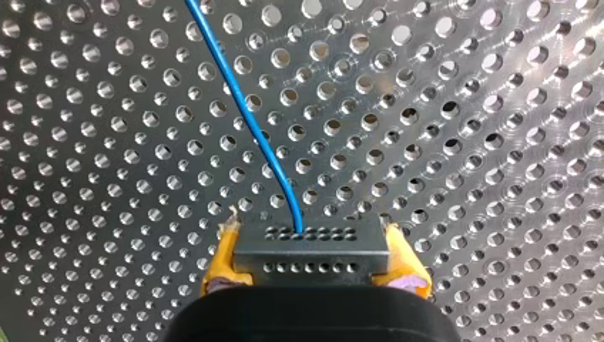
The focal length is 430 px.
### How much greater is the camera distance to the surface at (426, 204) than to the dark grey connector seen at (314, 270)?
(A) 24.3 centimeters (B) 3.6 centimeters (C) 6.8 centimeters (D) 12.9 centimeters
D

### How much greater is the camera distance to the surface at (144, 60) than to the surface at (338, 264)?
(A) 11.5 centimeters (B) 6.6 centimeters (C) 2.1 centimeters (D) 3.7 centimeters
A

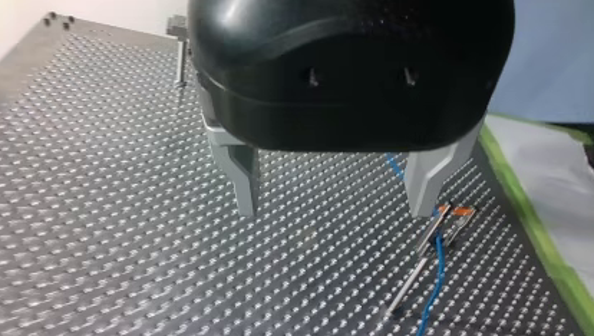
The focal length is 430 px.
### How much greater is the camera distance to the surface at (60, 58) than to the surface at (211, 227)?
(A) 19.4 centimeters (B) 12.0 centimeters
A

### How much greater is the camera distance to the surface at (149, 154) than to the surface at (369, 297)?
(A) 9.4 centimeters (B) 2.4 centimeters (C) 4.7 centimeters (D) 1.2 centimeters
A

